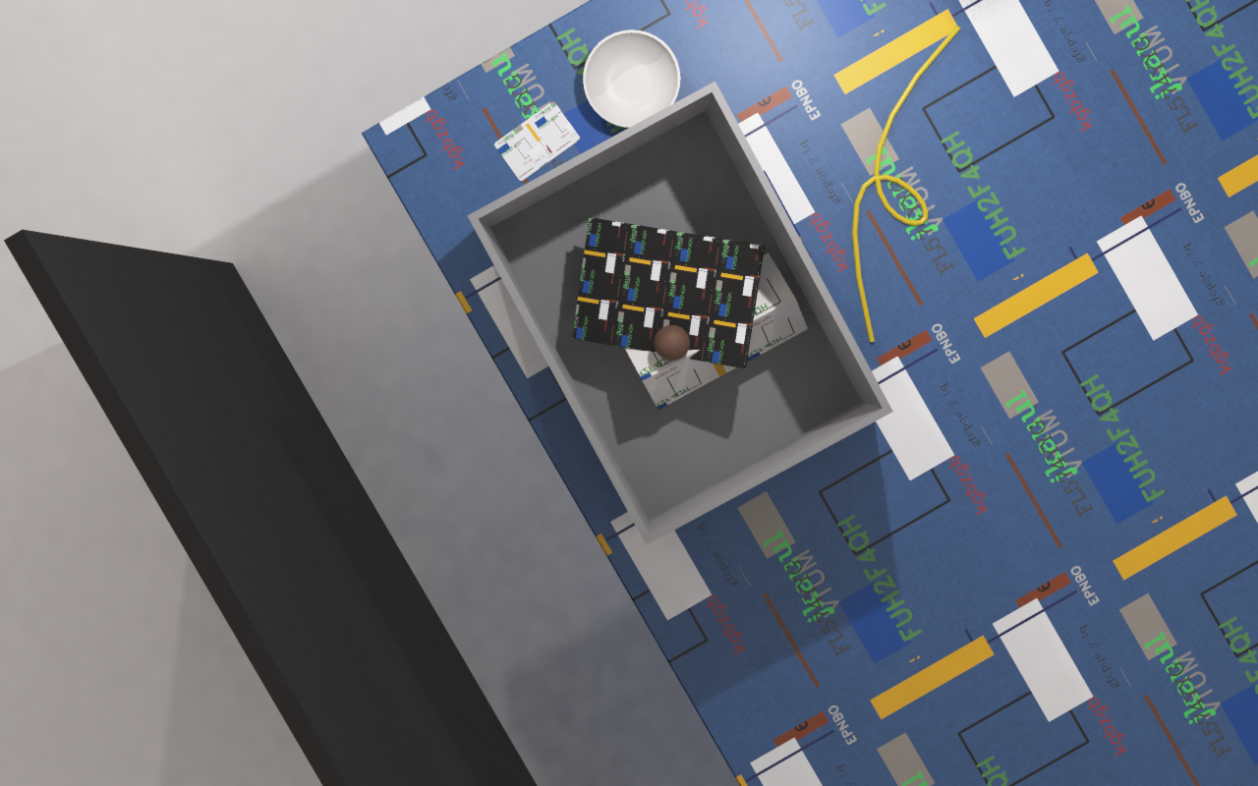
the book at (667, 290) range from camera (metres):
2.62
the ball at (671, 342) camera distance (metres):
2.58
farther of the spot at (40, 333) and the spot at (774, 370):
spot at (40, 333)
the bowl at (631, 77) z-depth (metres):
2.70
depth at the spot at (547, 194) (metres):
2.67
